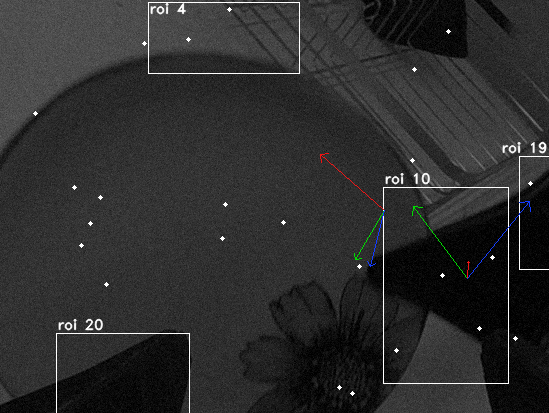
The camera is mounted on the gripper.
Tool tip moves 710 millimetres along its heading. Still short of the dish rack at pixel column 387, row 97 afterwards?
No.
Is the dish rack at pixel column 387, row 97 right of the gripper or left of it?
Right.
